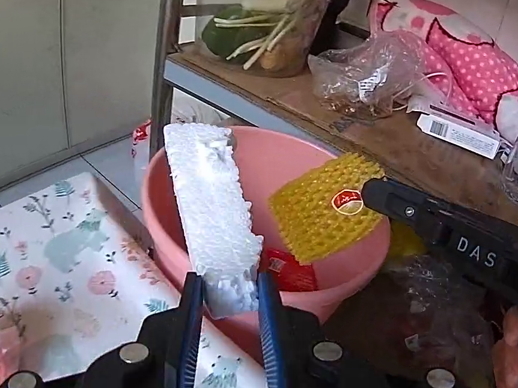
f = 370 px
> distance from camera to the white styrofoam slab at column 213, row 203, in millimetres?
Depth: 146 millimetres.
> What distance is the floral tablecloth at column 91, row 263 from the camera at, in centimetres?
Roughly 27.8 centimetres from the viewpoint.
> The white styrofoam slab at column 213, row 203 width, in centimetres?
The white styrofoam slab at column 213, row 203: about 2.7 centimetres.
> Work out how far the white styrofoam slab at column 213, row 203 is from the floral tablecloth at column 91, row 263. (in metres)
It's about 0.177 metres.
